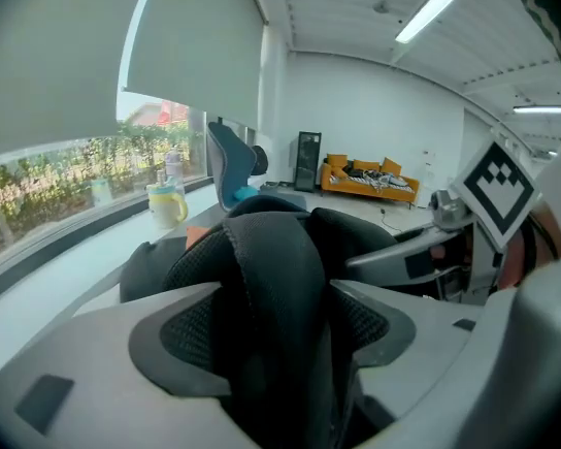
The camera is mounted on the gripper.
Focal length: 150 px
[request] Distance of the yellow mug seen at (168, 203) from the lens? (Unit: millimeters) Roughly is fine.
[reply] Roughly 523 mm from the viewpoint.
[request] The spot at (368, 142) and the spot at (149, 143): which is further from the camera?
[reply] I think the spot at (368, 142).
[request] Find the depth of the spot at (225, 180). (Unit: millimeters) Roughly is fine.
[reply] About 702 mm.
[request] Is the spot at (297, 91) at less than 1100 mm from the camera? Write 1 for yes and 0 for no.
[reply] 0
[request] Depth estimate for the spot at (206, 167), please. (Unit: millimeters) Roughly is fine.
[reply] The camera is 1268 mm from the spot at (206, 167).
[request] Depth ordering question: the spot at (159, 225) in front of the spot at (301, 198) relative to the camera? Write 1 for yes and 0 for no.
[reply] 1
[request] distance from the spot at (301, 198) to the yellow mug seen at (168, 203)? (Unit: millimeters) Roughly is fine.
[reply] 757 mm
